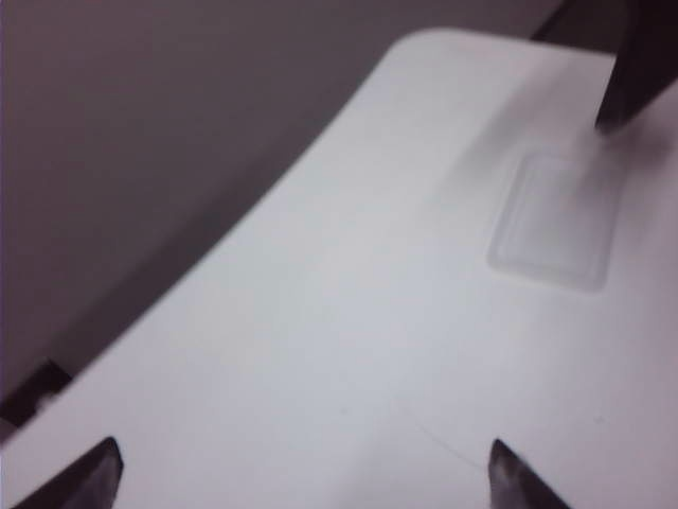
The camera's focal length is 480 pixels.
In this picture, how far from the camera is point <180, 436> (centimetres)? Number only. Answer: 25.4
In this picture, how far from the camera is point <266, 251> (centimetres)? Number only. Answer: 33.4
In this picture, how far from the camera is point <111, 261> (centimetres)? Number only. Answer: 66.5
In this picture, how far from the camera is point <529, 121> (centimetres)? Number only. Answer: 37.8
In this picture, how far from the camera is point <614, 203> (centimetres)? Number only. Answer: 30.9
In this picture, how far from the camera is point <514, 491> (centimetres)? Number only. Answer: 8.3
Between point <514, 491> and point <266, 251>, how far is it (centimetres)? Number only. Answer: 26.8
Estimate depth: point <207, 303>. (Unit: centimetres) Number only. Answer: 31.2
